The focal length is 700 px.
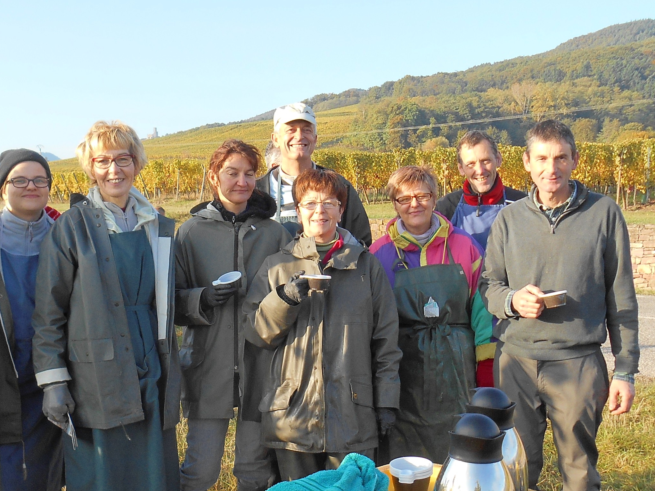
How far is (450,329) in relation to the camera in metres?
3.14

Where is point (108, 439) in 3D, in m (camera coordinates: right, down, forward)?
(-0.88, 0.78, 2.71)

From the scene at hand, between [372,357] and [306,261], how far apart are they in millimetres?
495

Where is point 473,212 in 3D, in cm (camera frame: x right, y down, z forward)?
(80, -17, 400)

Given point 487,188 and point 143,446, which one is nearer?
point 143,446

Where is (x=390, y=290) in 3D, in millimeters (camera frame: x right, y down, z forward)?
(261, 191, 2954)

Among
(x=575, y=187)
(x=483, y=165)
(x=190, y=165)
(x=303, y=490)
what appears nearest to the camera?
(x=303, y=490)

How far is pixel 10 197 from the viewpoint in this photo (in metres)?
2.94

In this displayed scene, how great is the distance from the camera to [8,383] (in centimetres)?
275

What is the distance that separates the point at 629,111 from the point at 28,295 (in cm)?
9012

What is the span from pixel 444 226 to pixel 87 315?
5.36 ft

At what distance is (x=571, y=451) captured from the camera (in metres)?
3.03

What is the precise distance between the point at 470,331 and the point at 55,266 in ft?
6.04

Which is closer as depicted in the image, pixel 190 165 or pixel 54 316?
pixel 54 316

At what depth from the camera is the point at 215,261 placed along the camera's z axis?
3.16m

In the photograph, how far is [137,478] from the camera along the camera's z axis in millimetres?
2785

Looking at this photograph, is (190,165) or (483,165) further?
(190,165)

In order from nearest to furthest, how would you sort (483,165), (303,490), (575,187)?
1. (303,490)
2. (575,187)
3. (483,165)

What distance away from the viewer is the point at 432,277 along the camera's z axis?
10.4 ft

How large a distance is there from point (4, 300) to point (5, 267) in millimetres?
193

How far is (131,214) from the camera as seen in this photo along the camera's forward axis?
2.95 metres

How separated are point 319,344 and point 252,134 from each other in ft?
233

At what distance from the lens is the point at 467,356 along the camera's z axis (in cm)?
316
